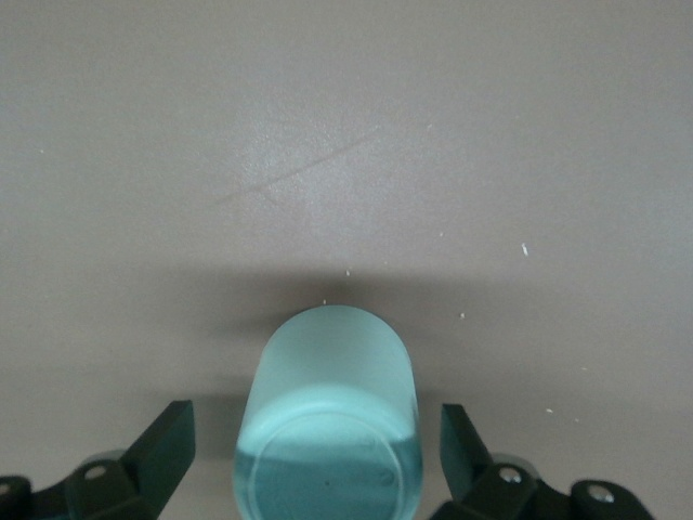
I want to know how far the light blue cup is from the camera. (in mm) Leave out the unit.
117

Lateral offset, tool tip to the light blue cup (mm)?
right 5

